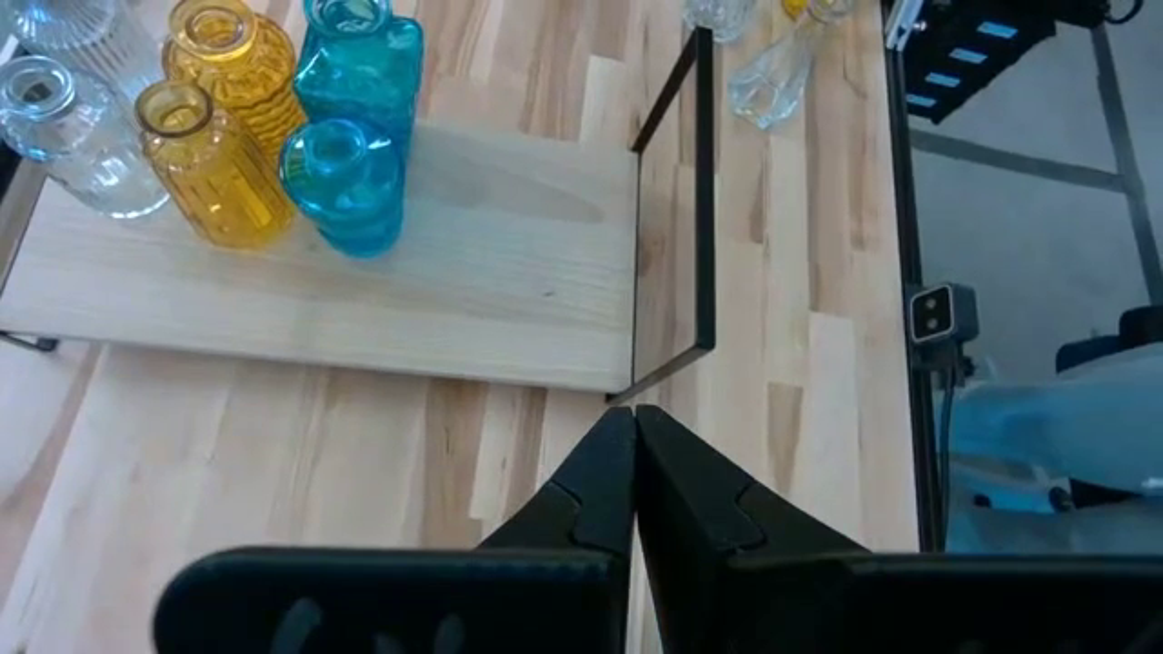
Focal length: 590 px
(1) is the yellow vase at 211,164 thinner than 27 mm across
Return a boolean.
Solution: False
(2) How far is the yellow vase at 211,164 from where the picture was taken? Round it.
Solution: 32 cm
